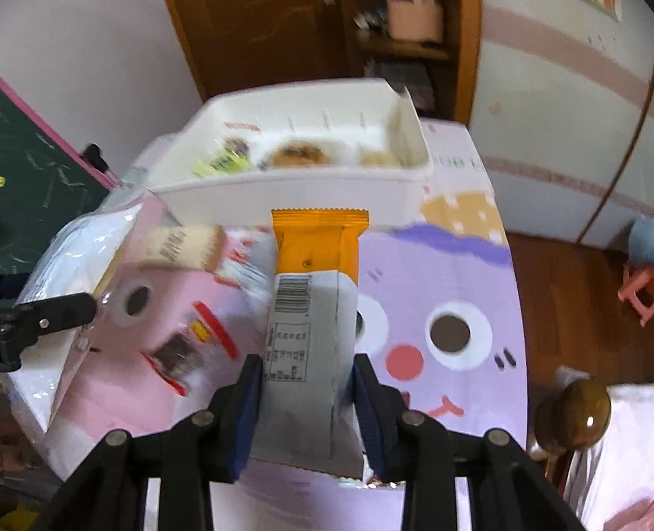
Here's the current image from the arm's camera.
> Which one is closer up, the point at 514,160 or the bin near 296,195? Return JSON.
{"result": "bin near 296,195"}
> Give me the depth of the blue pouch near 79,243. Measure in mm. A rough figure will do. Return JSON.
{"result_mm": 132}
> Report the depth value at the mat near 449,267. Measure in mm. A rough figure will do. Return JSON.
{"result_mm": 285}
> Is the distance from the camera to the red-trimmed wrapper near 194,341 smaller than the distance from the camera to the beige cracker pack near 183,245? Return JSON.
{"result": true}
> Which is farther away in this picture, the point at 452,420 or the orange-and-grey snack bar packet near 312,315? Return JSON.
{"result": "point at 452,420"}
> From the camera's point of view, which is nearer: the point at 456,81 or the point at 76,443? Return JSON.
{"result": "point at 76,443"}
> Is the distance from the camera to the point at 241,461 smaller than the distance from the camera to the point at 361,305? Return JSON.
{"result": true}
